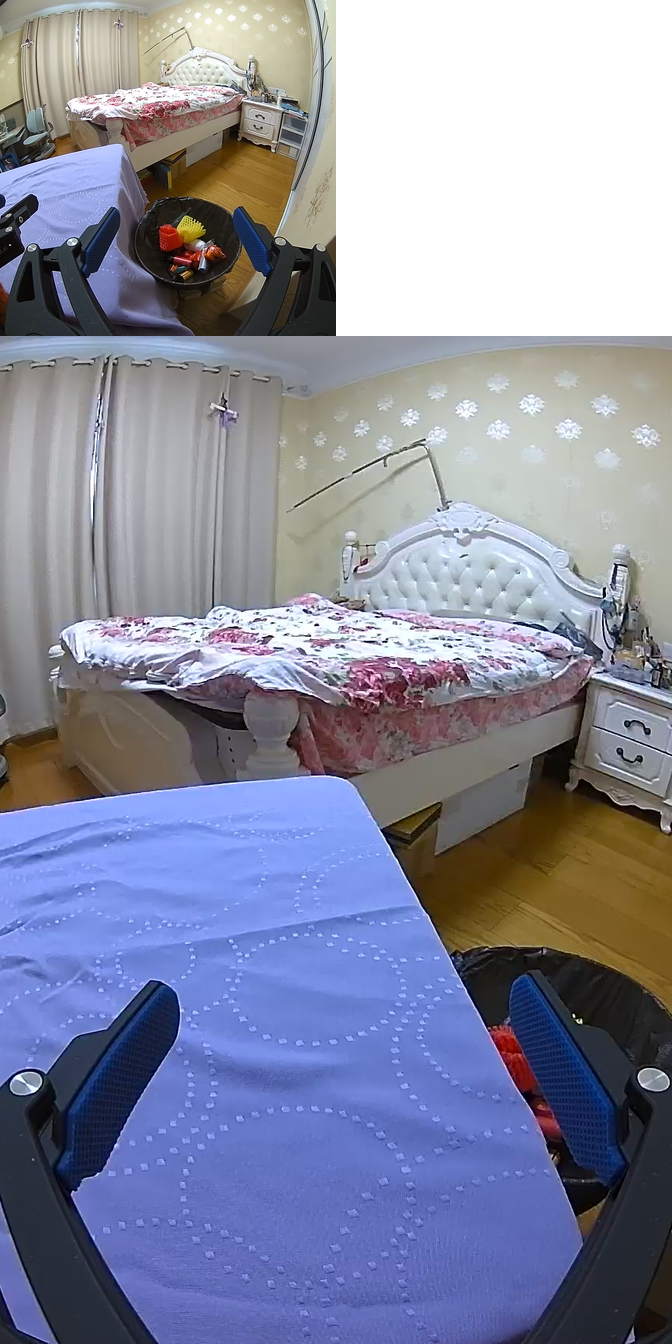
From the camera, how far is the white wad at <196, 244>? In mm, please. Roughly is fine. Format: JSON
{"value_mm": 403}
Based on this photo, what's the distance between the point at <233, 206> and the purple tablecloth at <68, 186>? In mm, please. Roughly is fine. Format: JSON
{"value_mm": 1009}
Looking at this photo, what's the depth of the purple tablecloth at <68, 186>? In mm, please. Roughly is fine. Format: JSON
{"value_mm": 353}
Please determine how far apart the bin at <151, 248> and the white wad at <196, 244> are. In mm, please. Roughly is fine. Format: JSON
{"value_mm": 126}
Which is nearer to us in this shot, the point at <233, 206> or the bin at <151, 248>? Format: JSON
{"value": "bin at <151, 248>"}
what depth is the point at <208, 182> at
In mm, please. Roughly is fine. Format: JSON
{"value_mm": 1281}
